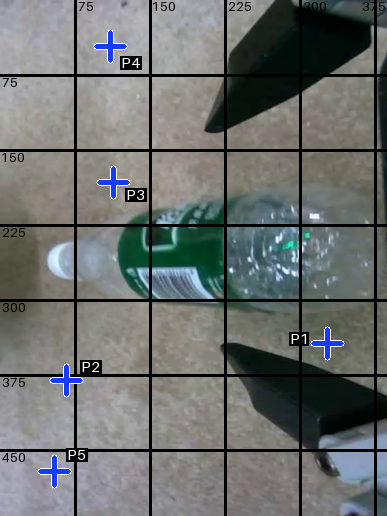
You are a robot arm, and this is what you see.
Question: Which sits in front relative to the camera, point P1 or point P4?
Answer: point P1

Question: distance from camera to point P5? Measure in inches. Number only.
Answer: 9.8

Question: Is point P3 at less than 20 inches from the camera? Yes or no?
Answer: Yes.

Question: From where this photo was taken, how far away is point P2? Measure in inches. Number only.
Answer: 9.9

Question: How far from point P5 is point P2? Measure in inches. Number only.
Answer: 3.4

